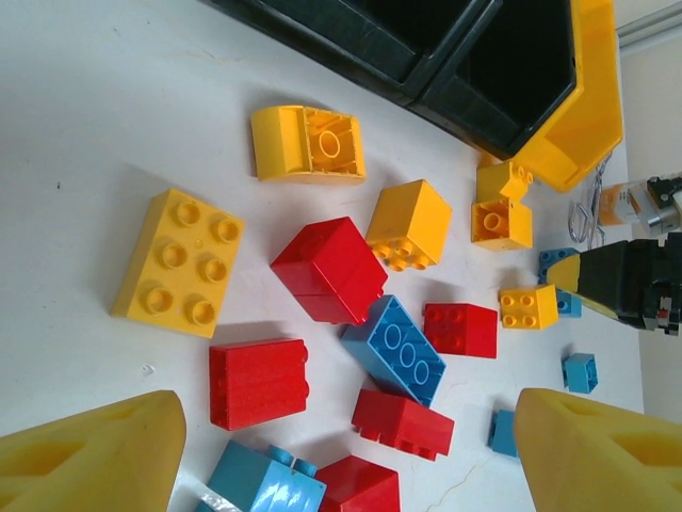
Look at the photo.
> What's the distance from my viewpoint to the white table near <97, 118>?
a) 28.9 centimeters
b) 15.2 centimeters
b
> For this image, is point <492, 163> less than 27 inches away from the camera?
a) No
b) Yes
b
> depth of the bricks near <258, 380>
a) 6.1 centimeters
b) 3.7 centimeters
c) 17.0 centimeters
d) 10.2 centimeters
c
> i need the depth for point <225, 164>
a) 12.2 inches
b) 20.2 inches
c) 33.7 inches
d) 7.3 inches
d
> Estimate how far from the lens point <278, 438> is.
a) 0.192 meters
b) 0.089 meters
a
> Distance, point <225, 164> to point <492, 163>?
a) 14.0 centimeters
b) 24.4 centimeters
b
